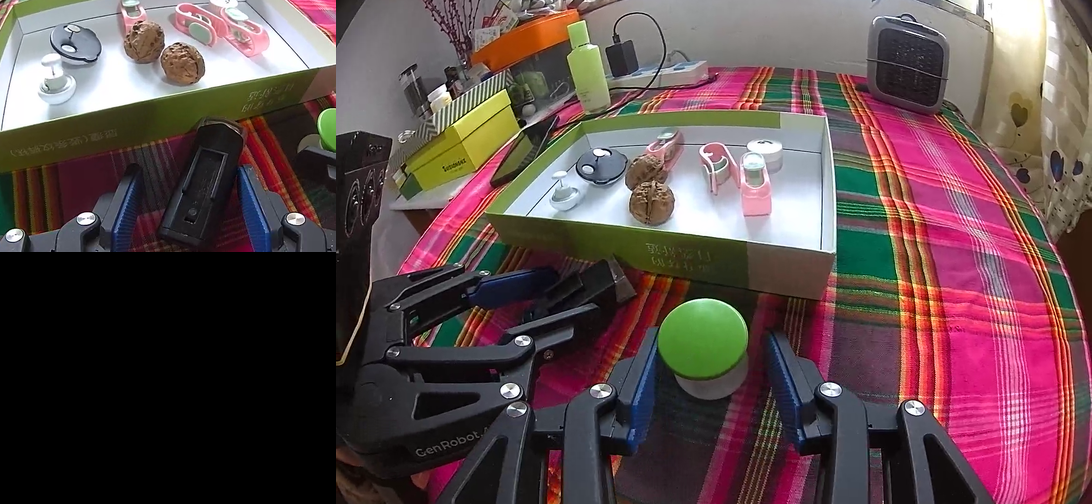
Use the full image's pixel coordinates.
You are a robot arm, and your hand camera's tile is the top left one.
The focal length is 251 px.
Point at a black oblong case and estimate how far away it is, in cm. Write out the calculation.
Location: (202, 184)
Edges: (182, 174), (230, 193)
Apparent size = √((230 − 182)² + (193 − 174)²) = 52 px
Actual size ≈ 2.3 cm
Distance = focal length × actual size ÷ apparent size = 251 × 2.3 ÷ 52 = 11.1 cm
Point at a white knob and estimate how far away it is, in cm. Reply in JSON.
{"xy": [56, 85], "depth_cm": 13.8}
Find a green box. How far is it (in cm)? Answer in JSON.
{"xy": [149, 115], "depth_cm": 11.9}
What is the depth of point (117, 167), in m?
0.129
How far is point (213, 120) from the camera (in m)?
0.131
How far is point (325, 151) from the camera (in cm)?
11.2
